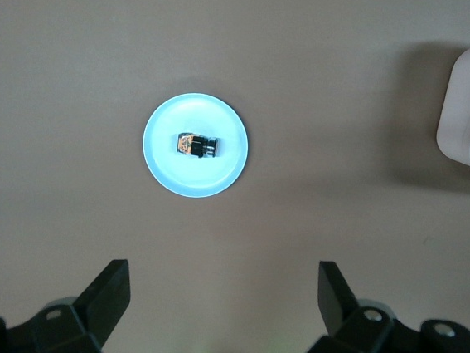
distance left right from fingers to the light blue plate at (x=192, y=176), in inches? 3.3 in left
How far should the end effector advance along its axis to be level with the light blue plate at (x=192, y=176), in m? about 0.429 m
